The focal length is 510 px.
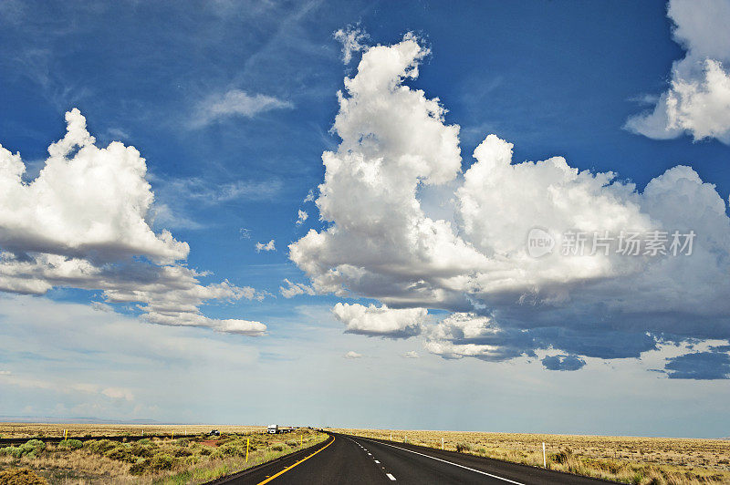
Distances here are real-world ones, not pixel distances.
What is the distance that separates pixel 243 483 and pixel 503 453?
27213mm

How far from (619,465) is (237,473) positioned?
1750cm

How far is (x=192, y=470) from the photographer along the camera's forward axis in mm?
21000

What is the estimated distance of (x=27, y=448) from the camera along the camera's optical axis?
31188mm

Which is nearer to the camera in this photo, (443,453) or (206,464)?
(206,464)

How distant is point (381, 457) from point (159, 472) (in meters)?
11.4

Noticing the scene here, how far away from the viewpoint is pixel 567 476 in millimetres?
19422

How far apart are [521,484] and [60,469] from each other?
23391 millimetres

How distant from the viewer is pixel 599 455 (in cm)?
5219

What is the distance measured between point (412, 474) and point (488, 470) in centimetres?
429

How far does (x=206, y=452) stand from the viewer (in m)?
35.8

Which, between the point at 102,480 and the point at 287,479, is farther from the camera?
the point at 102,480

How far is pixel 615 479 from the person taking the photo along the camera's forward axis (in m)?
19.4

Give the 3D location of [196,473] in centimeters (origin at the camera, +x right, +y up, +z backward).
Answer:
(-601, -826, -1822)

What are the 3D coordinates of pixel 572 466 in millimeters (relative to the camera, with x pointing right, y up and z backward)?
(9565, -10321, -23500)

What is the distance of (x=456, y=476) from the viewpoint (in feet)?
55.7

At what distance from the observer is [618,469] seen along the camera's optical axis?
22.3m

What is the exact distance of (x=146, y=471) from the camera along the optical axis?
25.3 metres

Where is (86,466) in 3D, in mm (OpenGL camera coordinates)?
(-15030, -12078, -27500)

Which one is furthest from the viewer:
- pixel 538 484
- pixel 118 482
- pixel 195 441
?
pixel 195 441

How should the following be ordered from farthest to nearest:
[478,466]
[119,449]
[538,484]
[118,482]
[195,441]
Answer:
1. [195,441]
2. [119,449]
3. [478,466]
4. [118,482]
5. [538,484]

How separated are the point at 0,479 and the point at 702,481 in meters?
22.2

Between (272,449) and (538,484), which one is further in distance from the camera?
(272,449)
